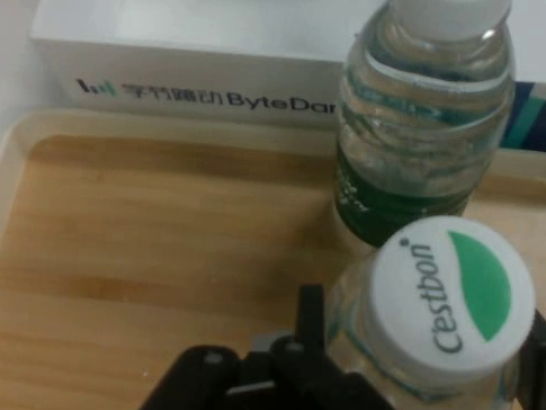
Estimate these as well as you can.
- how much farther is the point at <319, 216> compared to the white Cestbon cap at <441, 294>
- roughly 21.5 cm
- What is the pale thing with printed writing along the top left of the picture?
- A white ByteDance box
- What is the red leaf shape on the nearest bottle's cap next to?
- The leaf shape is green, not red, and it is next to the word C'estbon.
- What's the distance to the point at <310, 98> from the camera position?
- roughly 32.3 cm
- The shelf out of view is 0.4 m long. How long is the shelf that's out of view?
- The shelf is 0.4 m long.
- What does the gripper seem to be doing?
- Reaching for a water bottle
